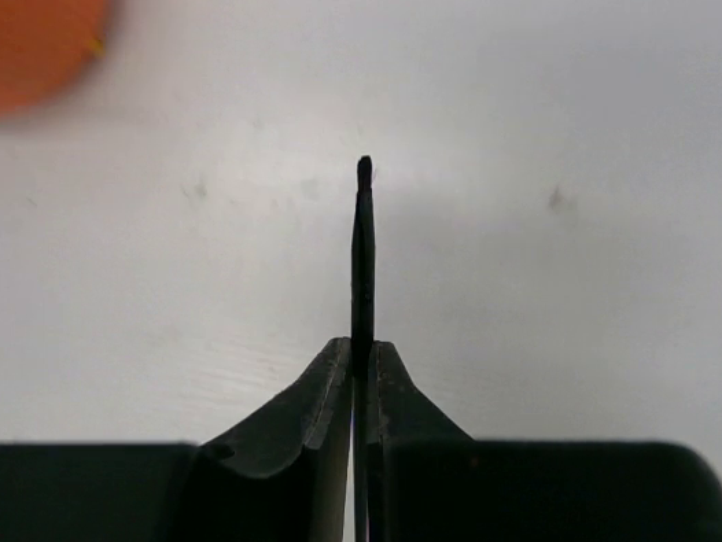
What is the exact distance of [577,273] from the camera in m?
0.301

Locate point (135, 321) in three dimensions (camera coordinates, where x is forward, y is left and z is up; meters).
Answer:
(0.322, 0.134, -0.030)

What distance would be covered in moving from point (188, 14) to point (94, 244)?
14.4cm

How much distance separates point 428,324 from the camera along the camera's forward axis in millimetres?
308

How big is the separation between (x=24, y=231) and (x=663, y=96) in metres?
0.378

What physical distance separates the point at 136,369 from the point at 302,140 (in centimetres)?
16.8

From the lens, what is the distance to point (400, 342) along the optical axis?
0.310 m

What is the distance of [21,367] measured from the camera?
328mm

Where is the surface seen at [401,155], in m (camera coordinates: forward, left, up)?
(0.306, -0.023, 0.065)

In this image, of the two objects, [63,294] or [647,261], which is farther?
[63,294]

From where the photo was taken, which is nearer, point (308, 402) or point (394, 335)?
point (308, 402)

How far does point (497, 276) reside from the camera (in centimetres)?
30.4

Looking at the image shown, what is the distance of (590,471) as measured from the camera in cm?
3.2

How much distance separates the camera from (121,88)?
1.039ft

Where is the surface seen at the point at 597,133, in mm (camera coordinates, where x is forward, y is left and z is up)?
(297, -133, 77)

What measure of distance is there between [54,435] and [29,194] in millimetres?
146

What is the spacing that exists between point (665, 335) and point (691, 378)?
29 millimetres

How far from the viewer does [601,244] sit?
0.299 m

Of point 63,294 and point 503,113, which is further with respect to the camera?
point 63,294

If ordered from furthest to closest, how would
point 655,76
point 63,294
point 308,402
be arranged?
point 63,294, point 655,76, point 308,402

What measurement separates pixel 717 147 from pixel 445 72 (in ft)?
0.519

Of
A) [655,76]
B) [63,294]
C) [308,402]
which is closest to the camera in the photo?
[308,402]

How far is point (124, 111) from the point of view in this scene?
0.317 metres
